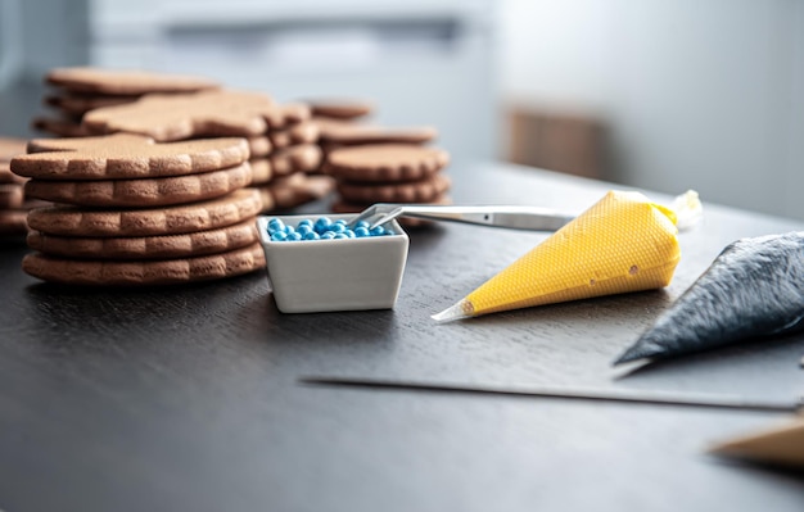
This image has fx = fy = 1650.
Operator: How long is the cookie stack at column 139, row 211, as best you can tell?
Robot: about 0.107 m
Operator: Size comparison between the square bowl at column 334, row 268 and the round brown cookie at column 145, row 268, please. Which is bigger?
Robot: the round brown cookie
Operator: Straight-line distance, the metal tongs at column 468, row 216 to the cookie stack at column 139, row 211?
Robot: about 0.165 m
